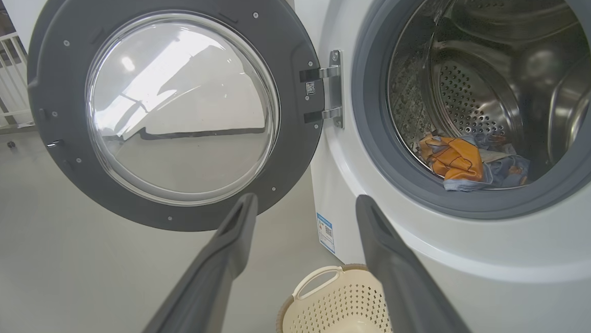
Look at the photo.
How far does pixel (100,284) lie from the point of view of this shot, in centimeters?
Looks like 69.3cm.

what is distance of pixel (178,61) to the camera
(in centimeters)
Looks like 35.8cm.

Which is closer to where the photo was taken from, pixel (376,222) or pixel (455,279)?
That's pixel (376,222).

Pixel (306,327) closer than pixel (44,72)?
no

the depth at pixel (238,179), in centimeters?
Estimated at 47.6cm.

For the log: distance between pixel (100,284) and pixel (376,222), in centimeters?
Around 90.6cm.

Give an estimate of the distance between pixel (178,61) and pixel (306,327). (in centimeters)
Approximately 52.1cm.

